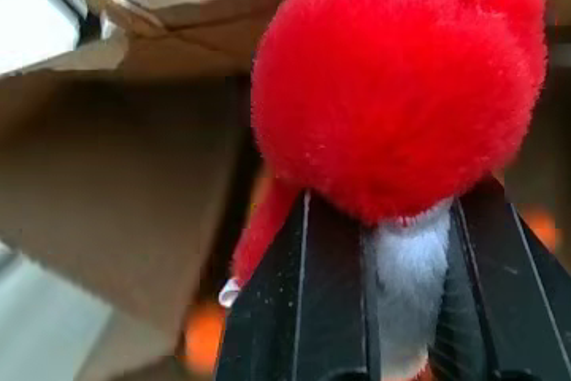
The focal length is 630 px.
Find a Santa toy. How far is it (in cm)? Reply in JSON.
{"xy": [400, 67], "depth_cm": 7.1}
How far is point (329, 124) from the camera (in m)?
0.074
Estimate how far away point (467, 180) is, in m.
0.076
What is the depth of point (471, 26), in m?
0.072
